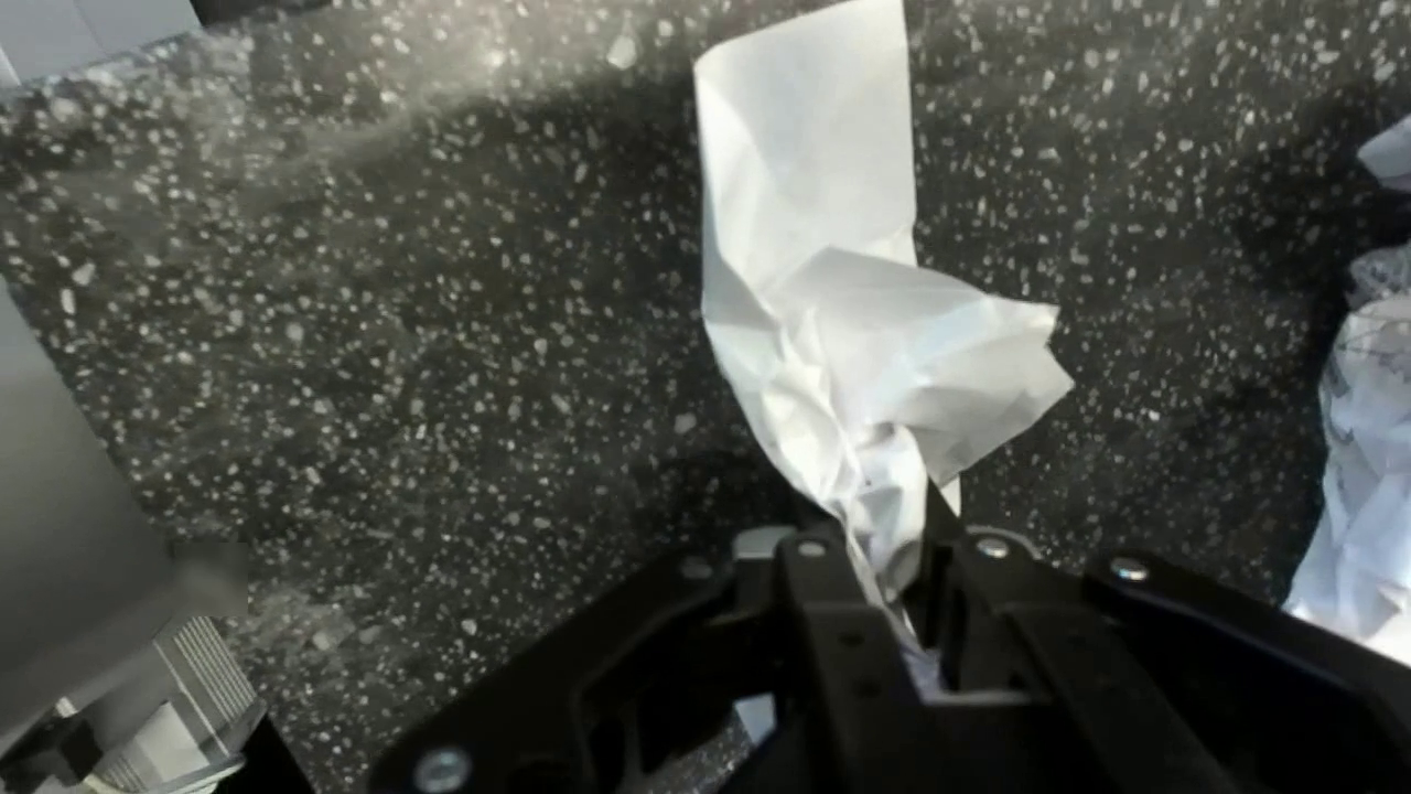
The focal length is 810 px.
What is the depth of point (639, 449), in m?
0.175
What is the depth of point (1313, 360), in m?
0.172
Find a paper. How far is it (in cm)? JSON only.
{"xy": [894, 371], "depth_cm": 14.6}
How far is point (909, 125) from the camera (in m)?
0.153
